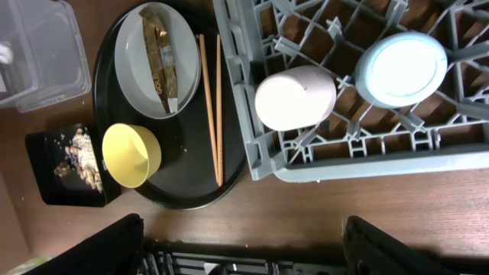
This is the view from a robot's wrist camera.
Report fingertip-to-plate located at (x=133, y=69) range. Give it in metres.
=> It measures 0.450 m.
